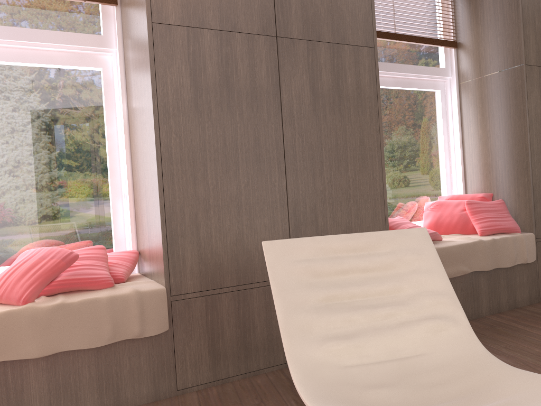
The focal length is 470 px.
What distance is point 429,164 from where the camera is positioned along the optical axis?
4.04 metres

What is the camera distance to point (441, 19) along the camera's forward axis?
4.04 metres

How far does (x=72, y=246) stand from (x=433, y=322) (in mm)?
2039

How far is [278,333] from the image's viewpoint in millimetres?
2522

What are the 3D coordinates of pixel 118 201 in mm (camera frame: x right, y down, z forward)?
(-921, -11, 2831)

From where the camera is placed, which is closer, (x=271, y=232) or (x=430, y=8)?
(x=271, y=232)

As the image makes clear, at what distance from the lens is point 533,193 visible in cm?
354

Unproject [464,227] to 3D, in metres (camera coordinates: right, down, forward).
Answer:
(1.49, 0.19, 3.61)

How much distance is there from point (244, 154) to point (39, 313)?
47.4 inches

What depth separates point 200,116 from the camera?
7.70 feet

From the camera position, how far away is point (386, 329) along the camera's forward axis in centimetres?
166

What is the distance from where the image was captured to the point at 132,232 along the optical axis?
277 centimetres

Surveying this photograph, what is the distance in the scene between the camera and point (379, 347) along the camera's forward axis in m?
1.62

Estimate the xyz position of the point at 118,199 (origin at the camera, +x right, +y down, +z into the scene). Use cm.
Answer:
(-92, -2, 283)

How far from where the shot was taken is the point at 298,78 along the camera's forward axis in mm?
2618

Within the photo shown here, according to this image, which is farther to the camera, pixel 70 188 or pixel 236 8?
pixel 70 188

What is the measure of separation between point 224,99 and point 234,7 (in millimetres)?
490

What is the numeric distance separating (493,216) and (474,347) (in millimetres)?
2226

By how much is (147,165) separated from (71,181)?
627 mm

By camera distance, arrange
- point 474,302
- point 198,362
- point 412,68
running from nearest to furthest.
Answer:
point 198,362, point 474,302, point 412,68

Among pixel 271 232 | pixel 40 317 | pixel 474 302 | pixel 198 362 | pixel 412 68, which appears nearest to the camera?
pixel 40 317

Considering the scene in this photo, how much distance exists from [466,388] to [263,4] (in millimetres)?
2068
